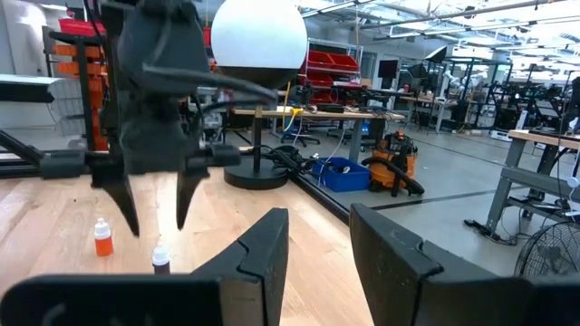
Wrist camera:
**Question:** What's the horizontal offset of the white cap at (101, 226) from the tool tip in this view in meters? Just the number. Count right as positive.
**Answer:** -0.259

**Question:** the depth at the white cap at (101, 226) in meters? Just the number.
**Answer:** 0.379

**Question:** How far vertically does the white cap at (101, 226) sit from the gripper's forward line, in the gripper's own frame in meters? Just the number. Use signs: + is up.
**Answer:** -0.154

